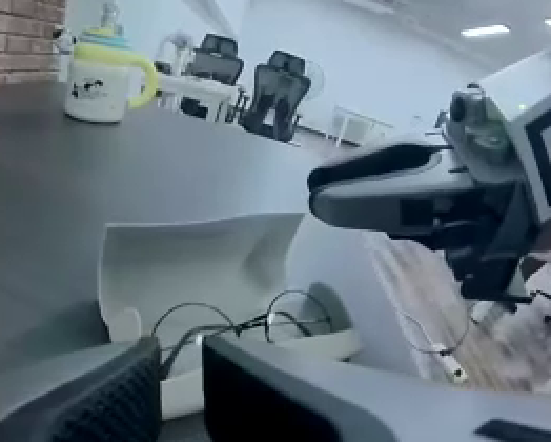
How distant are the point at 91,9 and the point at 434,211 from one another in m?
1.210

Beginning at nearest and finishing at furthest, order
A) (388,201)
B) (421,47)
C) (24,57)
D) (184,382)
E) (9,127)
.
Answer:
1. (184,382)
2. (388,201)
3. (9,127)
4. (24,57)
5. (421,47)

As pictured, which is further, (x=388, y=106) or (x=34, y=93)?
(x=388, y=106)

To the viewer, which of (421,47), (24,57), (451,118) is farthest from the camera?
(421,47)

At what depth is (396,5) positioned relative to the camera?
487.8 centimetres

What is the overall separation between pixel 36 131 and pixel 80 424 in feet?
1.521

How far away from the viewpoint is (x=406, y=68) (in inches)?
211.13

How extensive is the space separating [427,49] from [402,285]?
4.968 meters

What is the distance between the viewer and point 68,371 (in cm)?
7.2

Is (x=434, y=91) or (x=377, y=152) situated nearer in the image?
(x=377, y=152)

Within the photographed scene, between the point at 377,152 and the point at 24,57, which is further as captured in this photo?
the point at 24,57

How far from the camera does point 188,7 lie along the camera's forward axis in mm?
2341

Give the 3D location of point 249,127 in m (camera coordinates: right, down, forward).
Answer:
(-0.223, -0.878, 2.925)

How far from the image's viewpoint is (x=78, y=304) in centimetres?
16.9

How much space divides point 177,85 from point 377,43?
477.5 cm

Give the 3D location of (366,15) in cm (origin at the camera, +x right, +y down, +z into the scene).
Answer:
(173.8, -339.6, 494.3)

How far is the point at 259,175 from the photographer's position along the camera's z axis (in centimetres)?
52.0

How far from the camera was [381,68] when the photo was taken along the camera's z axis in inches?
210.16

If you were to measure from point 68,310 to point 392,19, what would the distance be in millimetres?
6323

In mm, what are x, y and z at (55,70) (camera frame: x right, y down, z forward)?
(-783, -560, 897)

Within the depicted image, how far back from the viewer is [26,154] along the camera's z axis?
29.5 centimetres

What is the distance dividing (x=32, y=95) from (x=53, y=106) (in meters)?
0.103

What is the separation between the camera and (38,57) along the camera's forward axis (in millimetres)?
780
